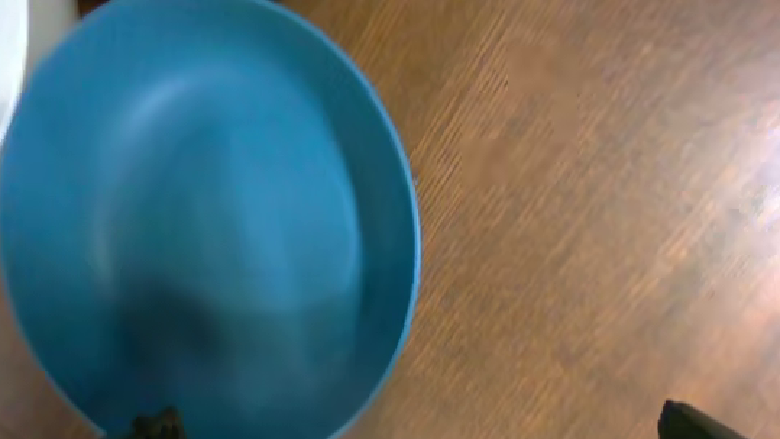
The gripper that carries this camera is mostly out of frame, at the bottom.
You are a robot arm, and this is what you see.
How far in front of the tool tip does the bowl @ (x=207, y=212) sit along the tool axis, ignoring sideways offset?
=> about 6.0 inches
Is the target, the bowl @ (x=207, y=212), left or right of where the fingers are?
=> left
